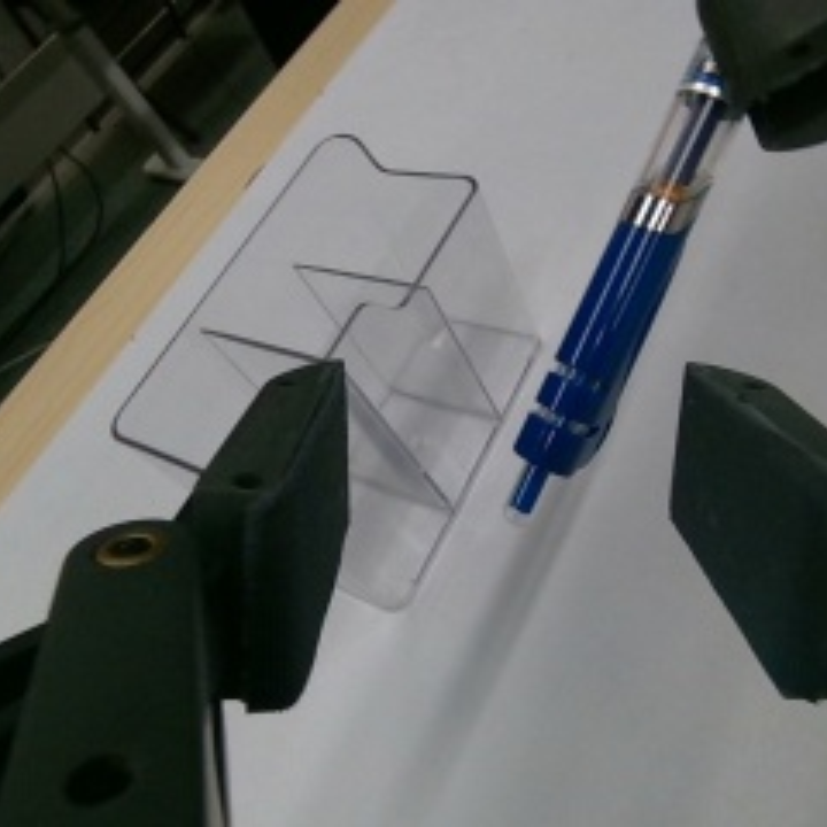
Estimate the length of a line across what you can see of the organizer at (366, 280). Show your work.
Actual span ≈ 11.5 cm
Edges: (227, 263), (491, 438)
Span in pixels = sqrt((491 - 227)^2 + (438 - 263)^2) = 317 px
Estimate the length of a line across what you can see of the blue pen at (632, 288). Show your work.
Actual span ≈ 1.2 cm
Edges: (597, 272), (660, 301)
Span in pixels = sqrt((660 - 597)^2 + (301 - 272)^2) = 69 px
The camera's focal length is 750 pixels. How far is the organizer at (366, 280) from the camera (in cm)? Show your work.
Depth = focal length * actual span / span in pixels = 750 * 11.5 / 317 = 27.2 cm
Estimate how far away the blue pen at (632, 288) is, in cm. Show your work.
Depth = focal length * actual span / span in pixels = 750 * 1.2 / 69 = 13.0 cm
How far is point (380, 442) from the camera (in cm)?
23.2
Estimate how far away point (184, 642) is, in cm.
6.0
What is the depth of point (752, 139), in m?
0.334
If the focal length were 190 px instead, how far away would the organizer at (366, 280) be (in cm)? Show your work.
Depth = focal length * actual span / span in pixels = 190 * 11.5 / 317 = 6.9 cm
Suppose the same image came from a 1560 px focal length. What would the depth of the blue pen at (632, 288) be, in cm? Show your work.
Depth = focal length * actual span / span in pixels = 1560 * 1.2 / 69 = 27.1 cm
